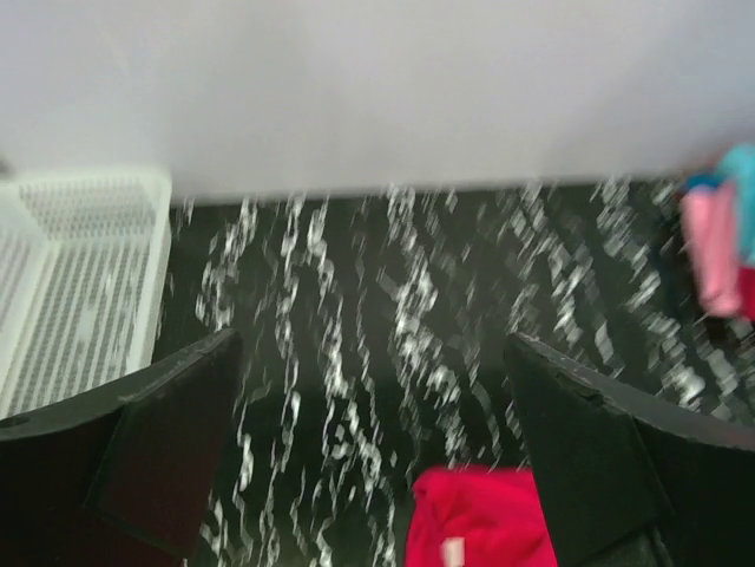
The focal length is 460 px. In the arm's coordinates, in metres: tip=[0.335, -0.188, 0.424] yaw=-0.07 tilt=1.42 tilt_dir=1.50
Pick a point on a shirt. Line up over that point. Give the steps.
Shirt: at (477, 519)
Where the gripper would land: (364, 505)
Error right in the picture ≈ 0.117 m
Error up in the picture ≈ -0.015 m
Picture right, in the arm's axes = (cos(yaw), sin(yaw)) = (cos(-0.07), sin(-0.07)) = (0.998, -0.070)
Picture up, in the arm's axes = (-sin(yaw), cos(yaw)) = (0.070, 0.998)
Move = error right × picture right + error up × picture up = 0.117 × (0.998, -0.070) + (-0.015) × (0.070, 0.998) = (0.116, -0.023) m
New position = tip + move = (0.335, -0.188) + (0.116, -0.023) = (0.451, -0.211) m
Distance to move = √(0.116² + (-0.023)²) = 0.118 m
Already lined up (within 0.02 m)? 0.118 ≥ 0.02, so no
